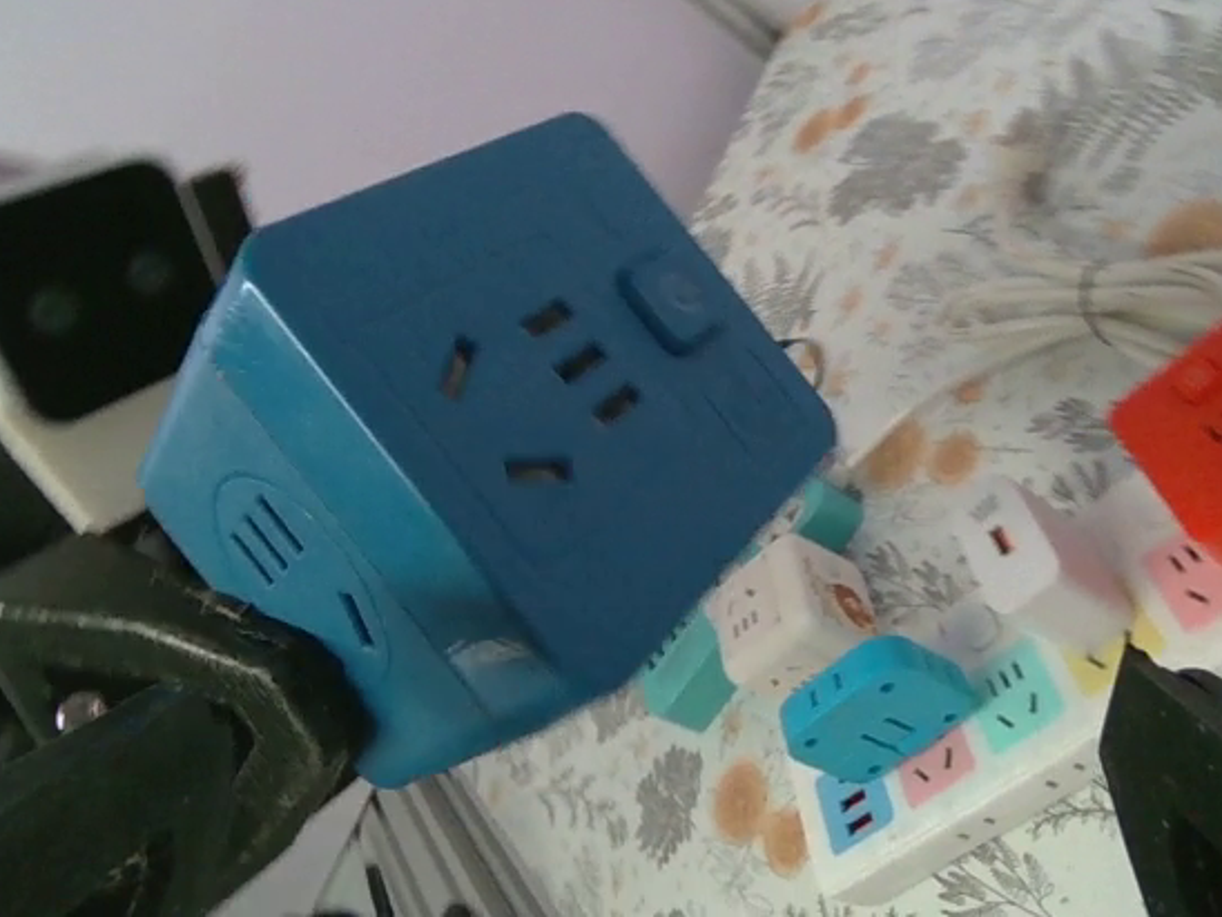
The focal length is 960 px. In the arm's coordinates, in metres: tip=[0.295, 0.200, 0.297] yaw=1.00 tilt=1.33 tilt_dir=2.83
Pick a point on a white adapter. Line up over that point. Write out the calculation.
White adapter: pixel (1046, 581)
Going straight down, the gripper lands at: (685, 730)
Gap right in the picture ≈ -0.053 m (measured parallel to the ground, though from here the point appears right of the landing spot)
Gap up in the picture ≈ 0.134 m
Picture right, in the arm's axes = (cos(yaw), sin(yaw)) = (cos(1.00), sin(1.00)) = (0.540, 0.841)
Picture up, in the arm's axes = (-sin(yaw), cos(yaw)) = (-0.841, 0.540)
Move = gap right * picture right + gap up * picture up = -0.053 * (0.540, 0.841) + 0.134 * (-0.841, 0.540) = (-0.141, 0.028) m
Target = tip + move = (0.295, 0.200) + (-0.141, 0.028) = (0.154, 0.228) m
Length of the move = sqrt((-0.141)^2 + 0.028^2) = 0.144 m
Already lined up (within 0.02 m)? 0.144 >= 0.02, so no
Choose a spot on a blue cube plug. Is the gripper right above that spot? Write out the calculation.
Blue cube plug: pixel (493, 427)
Going straight down, the gripper lands at: (685, 730)
Gap right in the picture ≈ 0.002 m
Gap up in the picture ≈ 0.024 m
Picture right, in the arm's axes = (cos(yaw), sin(yaw)) = (cos(1.00), sin(1.00)) = (0.540, 0.841)
Picture up, in the arm's axes = (-sin(yaw), cos(yaw)) = (-0.841, 0.540)
Move = gap right * picture right + gap up * picture up = 0.002 * (0.540, 0.841) + 0.024 * (-0.841, 0.540) = (-0.019, 0.015) m
Target = tip + move = (0.295, 0.200) + (-0.019, 0.015) = (0.276, 0.215) m
Length of the move = sqrt((-0.019)^2 + 0.015^2) = 0.024 m
Lined up (within 0.02 m)? 0.024 >= 0.02, so no
